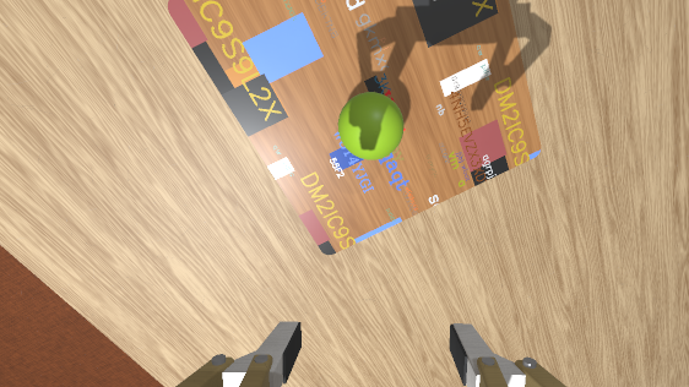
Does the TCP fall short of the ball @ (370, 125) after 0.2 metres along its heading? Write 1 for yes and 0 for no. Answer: 0
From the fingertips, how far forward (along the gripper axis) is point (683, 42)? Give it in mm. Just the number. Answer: 210
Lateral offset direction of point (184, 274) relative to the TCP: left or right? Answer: left
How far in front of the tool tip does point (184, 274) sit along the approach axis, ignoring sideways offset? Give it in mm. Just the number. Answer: 194
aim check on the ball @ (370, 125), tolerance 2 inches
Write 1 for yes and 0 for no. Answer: 0
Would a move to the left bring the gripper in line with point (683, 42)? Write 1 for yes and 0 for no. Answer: 0
